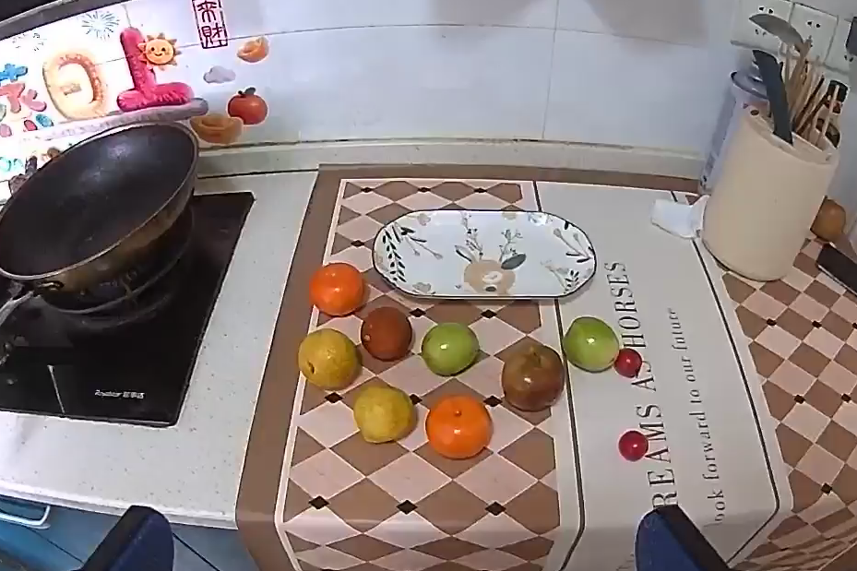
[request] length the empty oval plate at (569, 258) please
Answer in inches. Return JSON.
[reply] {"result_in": 11.1}
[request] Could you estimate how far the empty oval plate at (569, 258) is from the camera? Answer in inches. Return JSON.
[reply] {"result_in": 27.3}
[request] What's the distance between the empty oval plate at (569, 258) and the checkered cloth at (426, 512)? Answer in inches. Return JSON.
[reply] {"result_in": 14.8}
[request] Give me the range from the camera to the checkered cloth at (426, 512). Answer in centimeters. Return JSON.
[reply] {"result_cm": 50.6}
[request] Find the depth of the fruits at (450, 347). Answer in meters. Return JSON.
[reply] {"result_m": 0.573}
